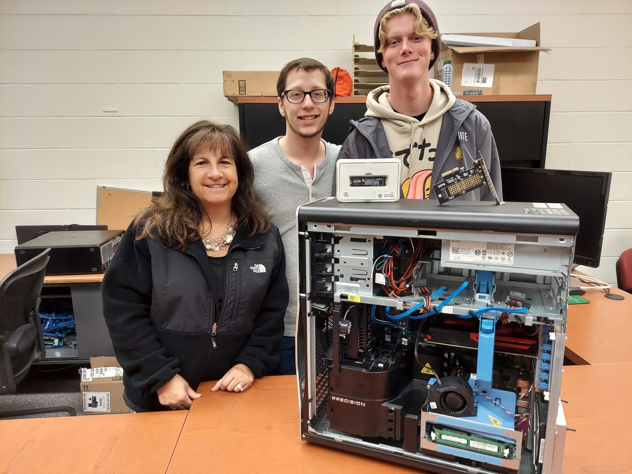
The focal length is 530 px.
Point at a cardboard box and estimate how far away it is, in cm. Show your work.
Pixel: (493, 65)
Edges: (435, 72), (548, 49)
Span in pixels = sqrt((548 - 435)^2 + (72 - 49)^2) = 115 px
Actual span ≈ 47.9 cm
Depth = focal length * actual span / span in pixels = 530 * 47.9 / 115 = 220.8 cm
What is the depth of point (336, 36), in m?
2.481
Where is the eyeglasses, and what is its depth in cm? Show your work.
Pixel: (302, 94)
Edges: (281, 95), (329, 95)
Span in pixels = 329 - 281 = 48 px
Actual span ≈ 13.5 cm
Depth = focal length * actual span / span in pixels = 530 * 13.5 / 48 = 149.1 cm
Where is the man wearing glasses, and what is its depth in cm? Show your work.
Pixel: (296, 169)
Edges: (281, 374), (306, 58)
Span in pixels = sqrt((306 - 281)^2 + (374 - 58)^2) = 317 px
Actual span ≈ 91.8 cm
Depth = focal length * actual span / span in pixels = 530 * 91.8 / 317 = 153.5 cm
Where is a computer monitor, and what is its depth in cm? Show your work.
Pixel: (569, 194)
Edges: (507, 167), (604, 227)
Span in pixels = sqrt((604 - 507)^2 + (227 - 167)^2) = 114 px
Actual span ≈ 37.6 cm
Depth = focal length * actual span / span in pixels = 530 * 37.6 / 114 = 174.8 cm
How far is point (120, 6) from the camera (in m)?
2.415
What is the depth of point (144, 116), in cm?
253.9
